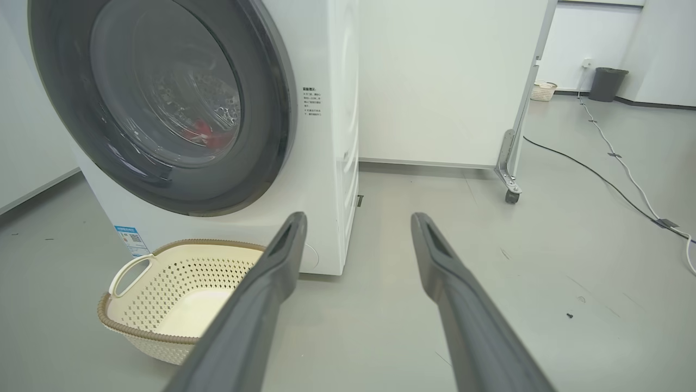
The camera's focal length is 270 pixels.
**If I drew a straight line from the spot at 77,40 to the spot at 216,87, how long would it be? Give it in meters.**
0.230 meters

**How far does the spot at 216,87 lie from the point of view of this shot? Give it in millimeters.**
502 millimeters

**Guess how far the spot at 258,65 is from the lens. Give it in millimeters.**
393 millimeters

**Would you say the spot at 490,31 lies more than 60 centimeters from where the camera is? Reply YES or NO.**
YES

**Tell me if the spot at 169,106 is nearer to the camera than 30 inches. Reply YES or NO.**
YES

